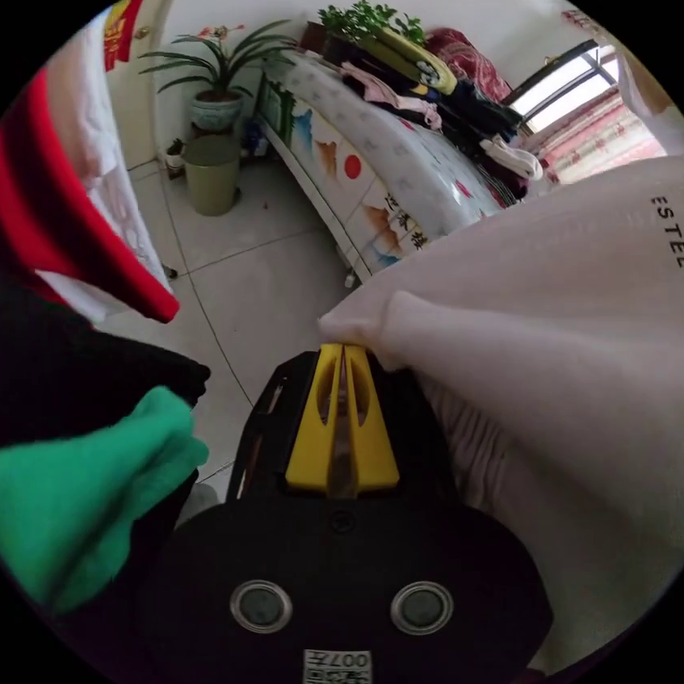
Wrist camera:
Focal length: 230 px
The estimated depth of the spot at pixel 262,513 from the camera is 5 centimetres.
In camera coordinates, the spot at pixel 272,510 has a depth of 5 centimetres.
A straight line from the spot at pixel 367,520 to the spot at pixel 262,513 would be 3 centimetres long.
The spot at pixel 367,520 lies at roughly 5 centimetres from the camera.
The depth of the spot at pixel 374,536 is 4 centimetres.
